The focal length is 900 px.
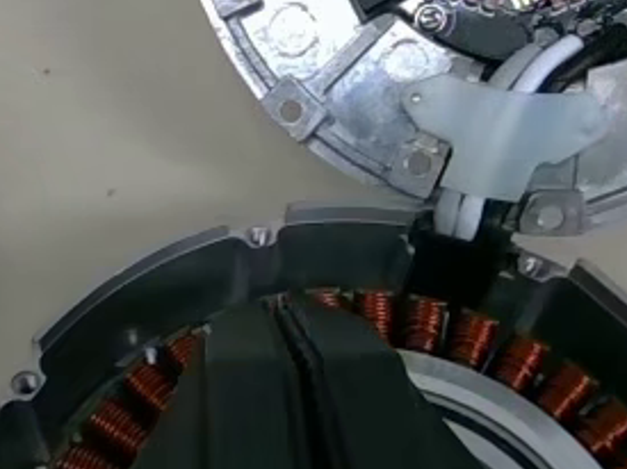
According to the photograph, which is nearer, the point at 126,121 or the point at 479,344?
the point at 479,344

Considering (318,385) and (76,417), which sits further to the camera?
(76,417)

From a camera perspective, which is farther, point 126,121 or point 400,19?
point 126,121

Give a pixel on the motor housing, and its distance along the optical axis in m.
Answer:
[99,328], 0.107 m

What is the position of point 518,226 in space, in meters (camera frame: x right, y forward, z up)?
(0.025, 0.116, 0.001)

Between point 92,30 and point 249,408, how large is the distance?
0.394ft

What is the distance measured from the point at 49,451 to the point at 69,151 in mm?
68

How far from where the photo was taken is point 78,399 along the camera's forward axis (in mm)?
106

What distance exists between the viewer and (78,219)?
0.484 ft

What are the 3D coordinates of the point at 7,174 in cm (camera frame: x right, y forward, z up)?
(-5.4, 15.2, 1.1)

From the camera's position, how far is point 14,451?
9.8 centimetres

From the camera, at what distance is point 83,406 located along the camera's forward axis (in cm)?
10.6

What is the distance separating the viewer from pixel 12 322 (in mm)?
136

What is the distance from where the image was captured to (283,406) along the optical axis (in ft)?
0.24

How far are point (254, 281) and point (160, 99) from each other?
0.195 ft

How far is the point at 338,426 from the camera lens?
2.73 inches

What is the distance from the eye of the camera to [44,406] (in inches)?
4.02
